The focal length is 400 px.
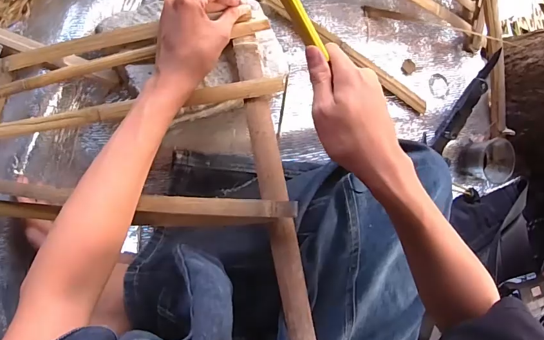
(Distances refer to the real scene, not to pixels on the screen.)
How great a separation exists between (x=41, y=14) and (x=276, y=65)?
36.0cm

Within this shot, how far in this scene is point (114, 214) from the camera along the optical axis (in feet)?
1.08

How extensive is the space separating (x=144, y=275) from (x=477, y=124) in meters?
0.58

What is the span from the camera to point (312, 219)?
473 mm

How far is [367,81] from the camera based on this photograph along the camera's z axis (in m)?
0.34

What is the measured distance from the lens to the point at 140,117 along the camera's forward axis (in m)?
0.35

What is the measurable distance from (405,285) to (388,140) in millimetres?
227

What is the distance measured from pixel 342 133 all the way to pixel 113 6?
383mm

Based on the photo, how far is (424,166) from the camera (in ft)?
1.54

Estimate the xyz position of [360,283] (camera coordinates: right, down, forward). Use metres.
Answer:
(0.104, 0.138, 0.451)

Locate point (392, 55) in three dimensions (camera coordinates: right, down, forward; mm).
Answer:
(196, -177, 595)

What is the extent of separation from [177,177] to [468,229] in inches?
16.97

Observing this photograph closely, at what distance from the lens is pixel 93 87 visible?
500mm

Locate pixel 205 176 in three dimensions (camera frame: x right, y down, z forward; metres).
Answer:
(-0.087, 0.009, 0.515)

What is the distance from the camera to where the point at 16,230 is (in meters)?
0.43

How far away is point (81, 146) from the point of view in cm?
49.5

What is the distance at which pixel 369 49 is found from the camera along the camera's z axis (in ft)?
1.93
